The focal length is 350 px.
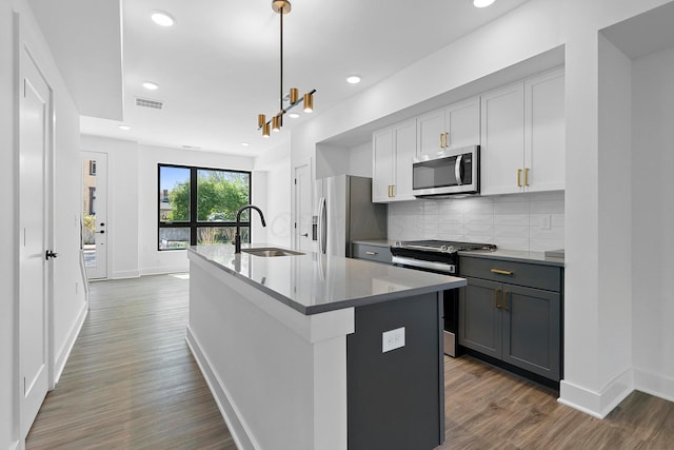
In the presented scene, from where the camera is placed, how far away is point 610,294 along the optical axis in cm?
219

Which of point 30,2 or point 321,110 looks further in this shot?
point 321,110

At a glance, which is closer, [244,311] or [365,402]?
[365,402]

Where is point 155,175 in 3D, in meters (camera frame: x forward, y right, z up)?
(7.22, -3.74, 1.02)

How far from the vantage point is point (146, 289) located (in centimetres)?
570

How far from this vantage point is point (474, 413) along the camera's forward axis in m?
2.10

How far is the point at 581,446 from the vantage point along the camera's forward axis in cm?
180

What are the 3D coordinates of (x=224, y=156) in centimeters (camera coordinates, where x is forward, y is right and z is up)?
(798, -255, 156)

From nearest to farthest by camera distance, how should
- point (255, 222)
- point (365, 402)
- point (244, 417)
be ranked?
1. point (365, 402)
2. point (244, 417)
3. point (255, 222)

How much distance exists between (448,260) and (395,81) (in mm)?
1903

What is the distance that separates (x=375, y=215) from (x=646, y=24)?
115 inches

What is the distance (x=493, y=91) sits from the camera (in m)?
2.94

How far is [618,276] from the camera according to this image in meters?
2.28

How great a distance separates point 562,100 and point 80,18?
10.6 feet

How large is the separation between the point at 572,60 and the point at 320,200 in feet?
9.79

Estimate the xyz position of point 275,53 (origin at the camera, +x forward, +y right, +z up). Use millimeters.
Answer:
(3195, -562, 1565)

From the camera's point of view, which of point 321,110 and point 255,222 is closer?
point 321,110

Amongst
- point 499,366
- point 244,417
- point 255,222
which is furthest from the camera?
point 255,222

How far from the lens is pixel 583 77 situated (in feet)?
7.00

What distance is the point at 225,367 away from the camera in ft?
7.23

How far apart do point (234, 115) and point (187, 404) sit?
3883 millimetres

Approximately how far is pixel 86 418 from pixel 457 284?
226 centimetres

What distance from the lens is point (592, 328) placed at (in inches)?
82.4
